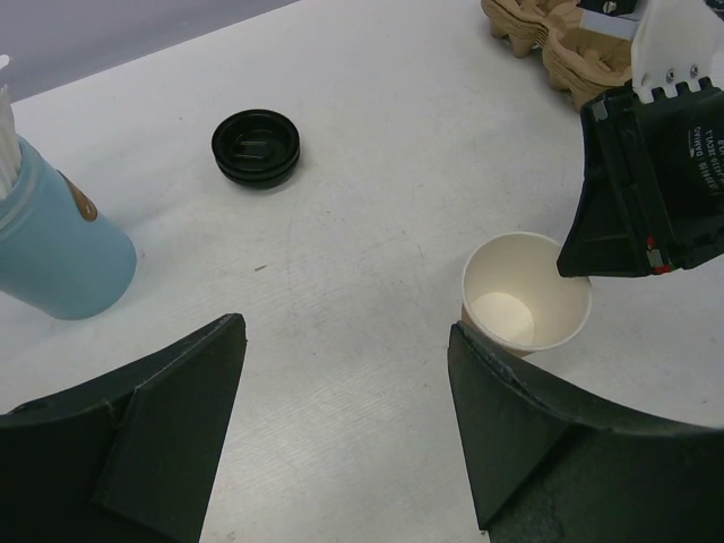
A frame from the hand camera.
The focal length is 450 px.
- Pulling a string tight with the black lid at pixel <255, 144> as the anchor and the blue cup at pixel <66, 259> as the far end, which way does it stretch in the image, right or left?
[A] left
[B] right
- [A]
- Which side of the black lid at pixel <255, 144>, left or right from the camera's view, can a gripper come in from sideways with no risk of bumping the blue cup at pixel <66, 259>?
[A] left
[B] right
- [B]
